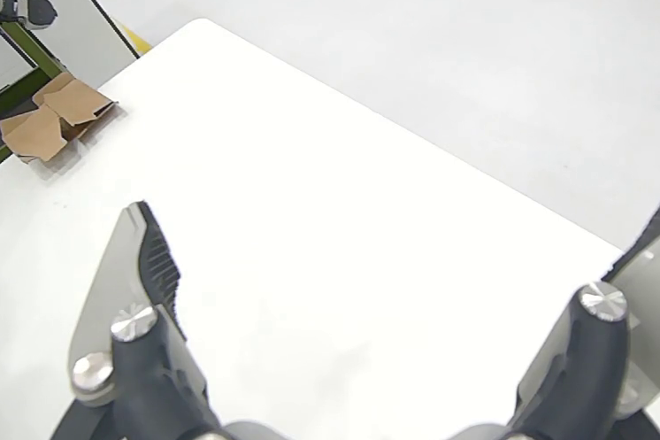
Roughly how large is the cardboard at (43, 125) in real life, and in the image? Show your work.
Real size ≈ 13.4 cm
Edge pixels: (12, 151), (91, 87)
Size in pixels = √((91 − 12)² + (151 − 87)²) = 102 px
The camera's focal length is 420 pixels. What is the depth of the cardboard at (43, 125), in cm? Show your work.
Depth = focal length × real size / size in pixels = 420 × 13.4 / 102 = 55.2 cm
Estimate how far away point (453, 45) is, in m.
1.461
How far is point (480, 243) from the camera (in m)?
0.357
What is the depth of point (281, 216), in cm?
43.1
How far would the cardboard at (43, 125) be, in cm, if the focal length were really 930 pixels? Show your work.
Depth = focal length × real size / size in pixels = 930 × 13.4 / 102 = 122.2 cm
